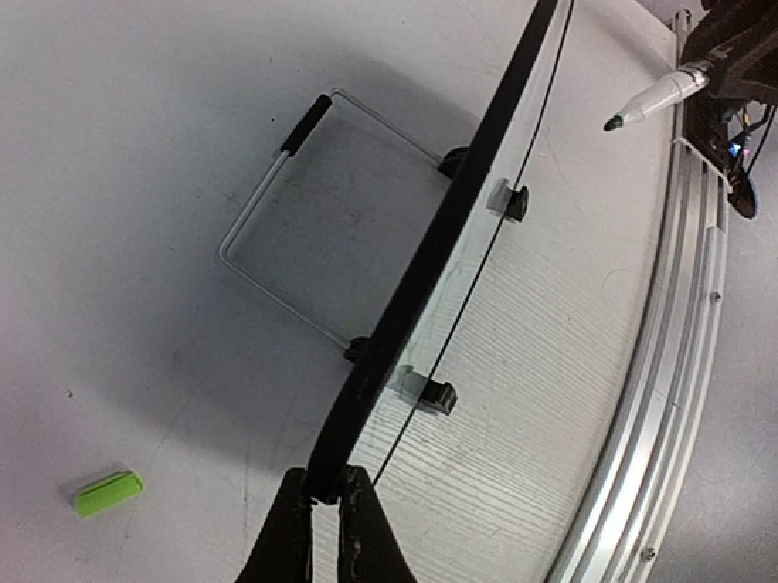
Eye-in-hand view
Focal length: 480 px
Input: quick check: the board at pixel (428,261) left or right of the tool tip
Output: Right
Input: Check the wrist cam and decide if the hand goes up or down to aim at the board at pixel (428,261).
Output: Up
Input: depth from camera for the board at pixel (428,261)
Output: 83 mm
